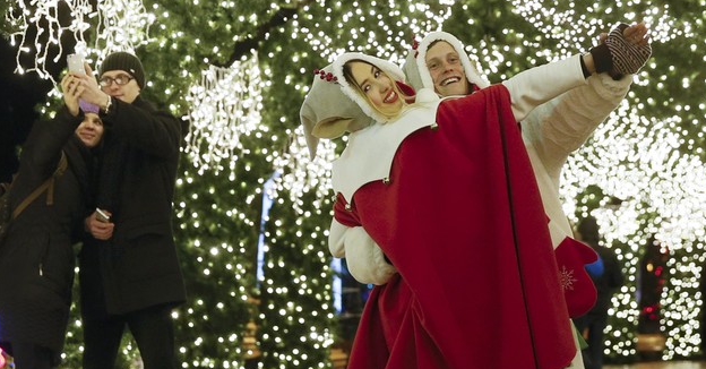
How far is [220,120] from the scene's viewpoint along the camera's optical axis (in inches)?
341

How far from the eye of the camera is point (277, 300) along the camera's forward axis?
401 inches

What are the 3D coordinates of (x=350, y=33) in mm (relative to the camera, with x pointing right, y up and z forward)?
(-20, 1041, 9049)

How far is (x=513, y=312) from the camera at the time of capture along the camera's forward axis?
3858mm

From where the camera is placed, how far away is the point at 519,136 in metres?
3.97

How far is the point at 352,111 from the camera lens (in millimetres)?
4301

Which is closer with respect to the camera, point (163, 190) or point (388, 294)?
point (388, 294)

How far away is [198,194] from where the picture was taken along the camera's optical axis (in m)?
8.50

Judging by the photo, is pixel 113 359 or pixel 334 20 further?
pixel 334 20

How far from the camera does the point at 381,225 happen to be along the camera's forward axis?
4.03 m

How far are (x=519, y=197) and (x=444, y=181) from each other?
0.78 ft

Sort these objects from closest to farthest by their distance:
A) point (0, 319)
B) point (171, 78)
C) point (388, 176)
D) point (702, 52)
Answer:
point (388, 176)
point (0, 319)
point (171, 78)
point (702, 52)

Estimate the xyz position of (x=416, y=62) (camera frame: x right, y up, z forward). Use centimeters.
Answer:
(22, 42, 451)

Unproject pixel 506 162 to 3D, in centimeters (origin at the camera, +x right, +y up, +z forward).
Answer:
(46, 7, 396)

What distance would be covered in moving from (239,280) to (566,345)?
16.6 ft

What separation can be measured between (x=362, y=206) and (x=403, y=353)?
475mm

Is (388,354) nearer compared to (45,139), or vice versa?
(388,354)

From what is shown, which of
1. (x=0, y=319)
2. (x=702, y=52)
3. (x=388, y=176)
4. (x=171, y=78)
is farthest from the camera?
(x=702, y=52)

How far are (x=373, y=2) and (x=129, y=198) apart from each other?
3.77 m

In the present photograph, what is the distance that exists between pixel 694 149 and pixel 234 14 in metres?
6.38

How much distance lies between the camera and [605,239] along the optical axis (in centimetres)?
1526

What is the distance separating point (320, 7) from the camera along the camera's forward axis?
356 inches

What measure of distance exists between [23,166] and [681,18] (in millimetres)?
4922
